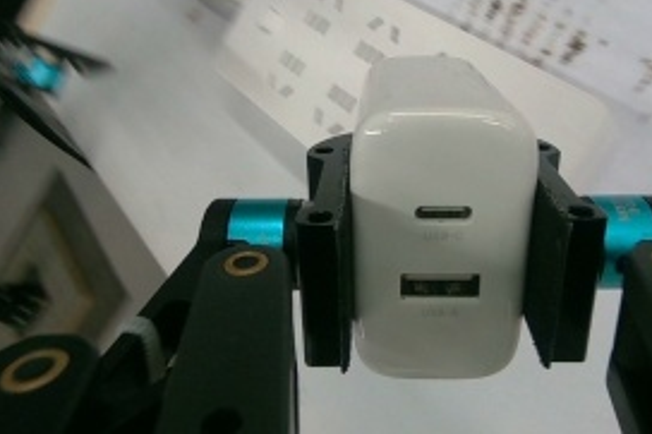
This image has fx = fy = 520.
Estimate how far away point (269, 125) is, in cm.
31.6
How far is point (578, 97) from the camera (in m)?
0.195
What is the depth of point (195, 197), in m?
0.336
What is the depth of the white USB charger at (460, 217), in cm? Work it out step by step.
Actual span ≈ 2.9 cm
Edges: (353, 217), (530, 217)
Span in pixels = 530 - 353 = 177 px
Distance = focal length · actual span / span in pixels = 520 · 2.9 / 177 = 8.5 cm
